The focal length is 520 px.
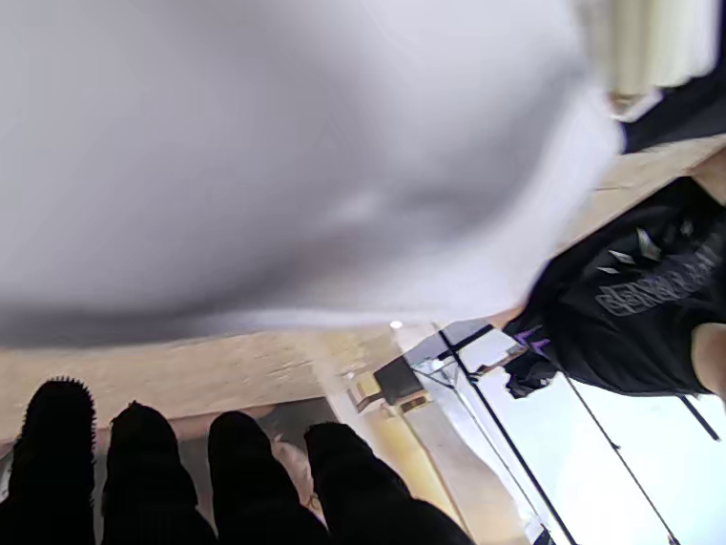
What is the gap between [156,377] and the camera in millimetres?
415

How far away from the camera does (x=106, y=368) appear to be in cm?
35.8

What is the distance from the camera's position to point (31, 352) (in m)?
0.293

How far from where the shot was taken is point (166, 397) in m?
0.465

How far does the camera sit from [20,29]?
11.9cm

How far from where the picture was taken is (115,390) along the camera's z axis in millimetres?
397
